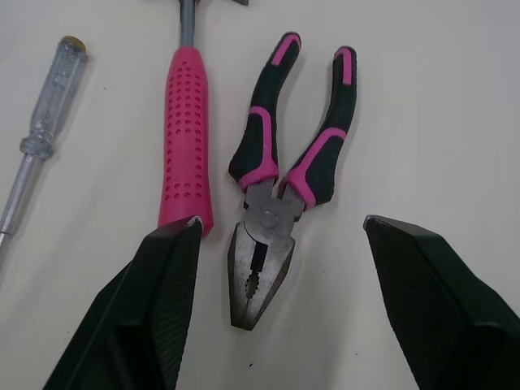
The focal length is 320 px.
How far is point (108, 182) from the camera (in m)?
0.15
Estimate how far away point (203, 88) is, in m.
0.16
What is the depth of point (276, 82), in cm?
15.7
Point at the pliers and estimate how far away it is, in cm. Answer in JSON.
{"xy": [268, 213], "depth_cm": 13.2}
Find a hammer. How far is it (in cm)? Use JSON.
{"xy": [186, 137], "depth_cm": 14.3}
